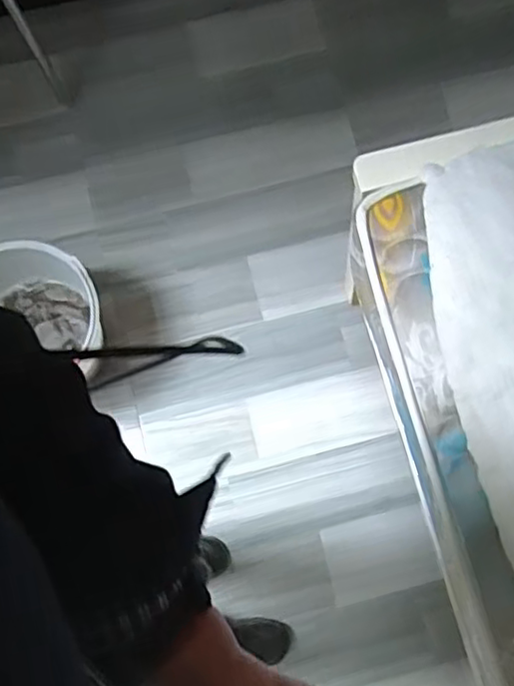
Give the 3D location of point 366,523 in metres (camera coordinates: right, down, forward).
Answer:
(0.210, 0.346, 1.183)

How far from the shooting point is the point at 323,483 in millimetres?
1210

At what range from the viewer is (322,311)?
1.322 m

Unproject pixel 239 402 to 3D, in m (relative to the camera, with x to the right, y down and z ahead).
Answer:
(-0.035, 0.121, 1.281)

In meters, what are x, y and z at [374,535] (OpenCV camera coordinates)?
(0.225, 0.368, 1.177)

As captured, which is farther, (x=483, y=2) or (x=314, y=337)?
(x=483, y=2)

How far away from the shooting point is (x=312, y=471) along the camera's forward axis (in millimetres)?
1224

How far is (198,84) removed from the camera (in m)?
1.528

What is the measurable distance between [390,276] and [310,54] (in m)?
0.896

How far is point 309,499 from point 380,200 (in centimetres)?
58.8

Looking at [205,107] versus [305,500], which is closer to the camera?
[305,500]

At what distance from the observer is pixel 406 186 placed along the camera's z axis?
2.939ft

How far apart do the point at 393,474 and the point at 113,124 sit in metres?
0.969

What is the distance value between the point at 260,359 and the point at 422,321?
52.2 cm

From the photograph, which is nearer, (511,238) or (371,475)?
(511,238)

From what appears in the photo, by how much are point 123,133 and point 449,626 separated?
1.227 metres

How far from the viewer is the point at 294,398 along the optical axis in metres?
1.279

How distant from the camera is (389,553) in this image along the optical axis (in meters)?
1.168

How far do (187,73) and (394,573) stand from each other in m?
1.176

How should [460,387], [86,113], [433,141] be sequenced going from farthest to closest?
[86,113] → [433,141] → [460,387]

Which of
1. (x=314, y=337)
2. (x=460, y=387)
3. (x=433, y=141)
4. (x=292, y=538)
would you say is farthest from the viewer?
(x=314, y=337)

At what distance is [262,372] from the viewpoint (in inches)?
50.99

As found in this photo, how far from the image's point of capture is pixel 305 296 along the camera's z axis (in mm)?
1334
